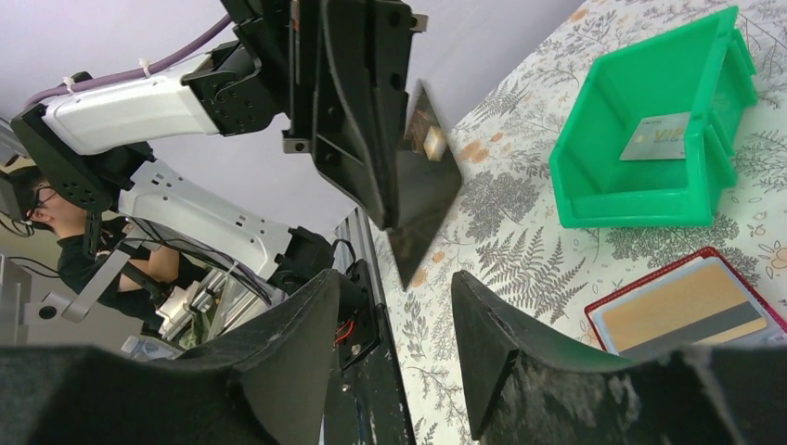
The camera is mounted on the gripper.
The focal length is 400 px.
In the camera's view, which way, right or left, should the silver card at pixel <657, 139> be pushed to move it toward the gripper?
left
Moving the green bin at pixel <650, 199> away from the photo's centre by pulling: which side is the puller on, left or right?
right
Is there more horizontal room between the silver card at pixel <657, 139> and the left edge of the photo than between it and the right edge?
yes
